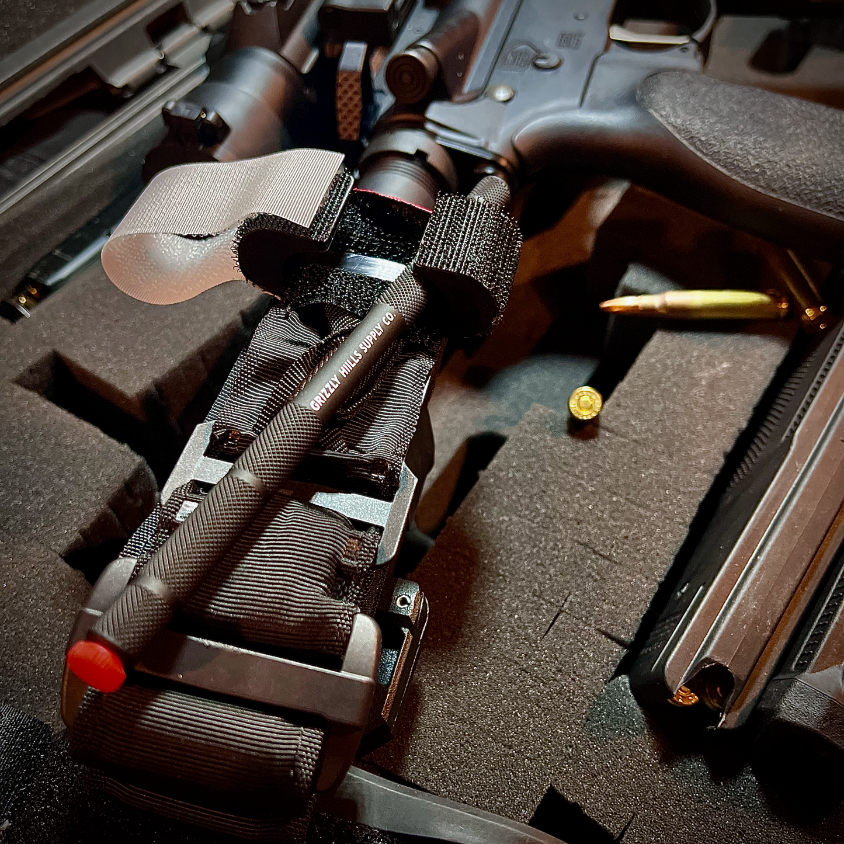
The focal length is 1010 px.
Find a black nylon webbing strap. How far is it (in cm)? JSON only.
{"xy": [233, 735], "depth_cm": 17.8}
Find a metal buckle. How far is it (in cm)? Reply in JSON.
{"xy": [284, 678], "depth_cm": 18.1}
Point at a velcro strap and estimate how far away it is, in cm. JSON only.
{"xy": [212, 220], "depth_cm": 23.1}
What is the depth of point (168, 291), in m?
0.249
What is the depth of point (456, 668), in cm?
24.6
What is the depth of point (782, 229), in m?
0.267
